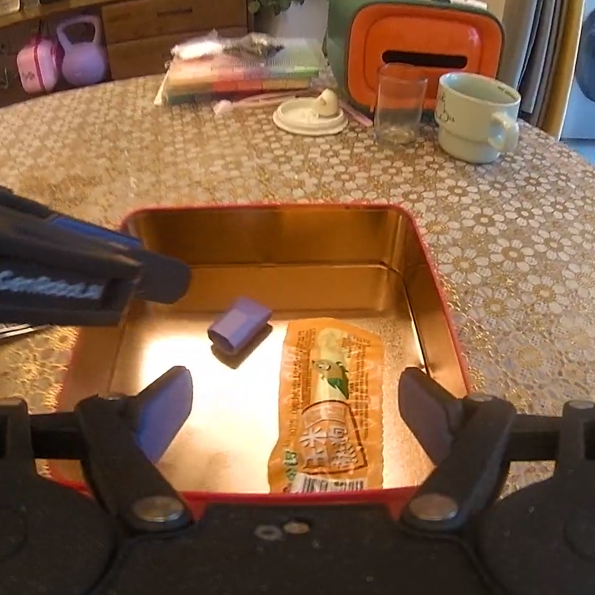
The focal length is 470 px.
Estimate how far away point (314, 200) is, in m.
0.40
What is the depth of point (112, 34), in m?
1.38
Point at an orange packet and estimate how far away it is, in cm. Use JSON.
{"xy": [327, 447], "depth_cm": 20.5}
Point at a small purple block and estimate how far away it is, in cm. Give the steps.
Position in the image: (247, 317)
Endpoints: (216, 347), (259, 304)
Apparent span = √((259 − 216)² + (347 − 304)²) = 61 px
Actual span ≈ 3.7 cm
Distance from the camera = focal length × actual span / apparent span = 470 × 3.7 / 61 = 28.5 cm
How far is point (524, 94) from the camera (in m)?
1.30
